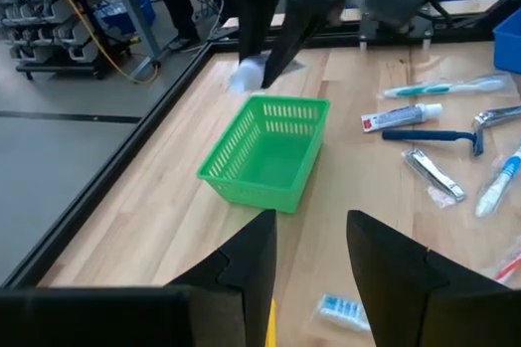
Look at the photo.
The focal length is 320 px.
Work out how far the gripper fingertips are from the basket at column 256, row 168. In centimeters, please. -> 30.8 cm
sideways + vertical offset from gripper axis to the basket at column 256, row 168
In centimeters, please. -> 4.7 cm to the left, 8.3 cm down
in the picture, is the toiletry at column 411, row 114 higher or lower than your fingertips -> higher
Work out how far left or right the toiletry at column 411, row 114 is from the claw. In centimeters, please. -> 15.5 cm to the right
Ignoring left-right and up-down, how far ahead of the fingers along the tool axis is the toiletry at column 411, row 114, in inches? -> 12.8 in
